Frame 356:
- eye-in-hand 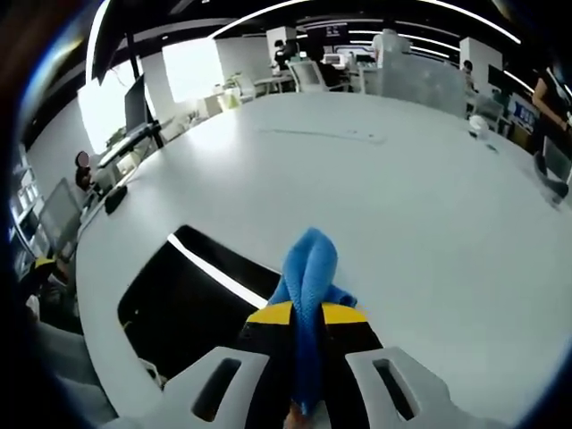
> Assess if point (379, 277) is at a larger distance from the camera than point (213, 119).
no
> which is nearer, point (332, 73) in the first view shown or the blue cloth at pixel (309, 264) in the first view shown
the blue cloth at pixel (309, 264) in the first view shown
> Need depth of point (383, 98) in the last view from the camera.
65.8 centimeters
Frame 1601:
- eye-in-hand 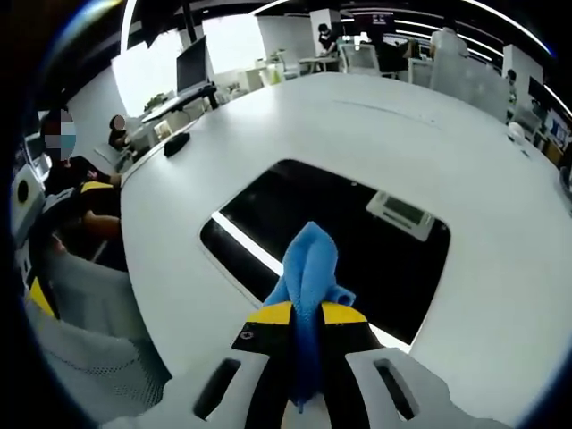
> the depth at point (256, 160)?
26.9 centimeters
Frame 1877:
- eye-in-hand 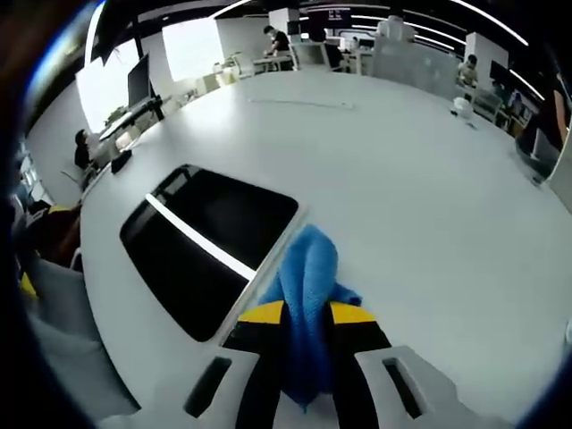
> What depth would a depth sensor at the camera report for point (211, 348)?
10.2 centimeters
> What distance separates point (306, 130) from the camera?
29.0 centimeters
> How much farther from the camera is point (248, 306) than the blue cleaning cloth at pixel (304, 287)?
2.0 centimeters
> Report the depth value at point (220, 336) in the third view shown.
10.8 centimeters
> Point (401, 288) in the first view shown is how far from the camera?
13.0 centimeters
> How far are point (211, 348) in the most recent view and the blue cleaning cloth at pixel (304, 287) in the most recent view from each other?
8.5 centimeters
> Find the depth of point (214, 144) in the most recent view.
29.4 centimeters
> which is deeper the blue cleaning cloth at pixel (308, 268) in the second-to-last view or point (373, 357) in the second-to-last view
the blue cleaning cloth at pixel (308, 268) in the second-to-last view
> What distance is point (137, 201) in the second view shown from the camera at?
27.7 centimeters
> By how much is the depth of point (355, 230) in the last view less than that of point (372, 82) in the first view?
107.1 centimeters
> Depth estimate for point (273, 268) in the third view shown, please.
14.1 centimeters
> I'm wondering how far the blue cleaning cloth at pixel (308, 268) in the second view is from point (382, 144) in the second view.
24.2 centimeters
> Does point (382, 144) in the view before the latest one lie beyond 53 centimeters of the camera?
no
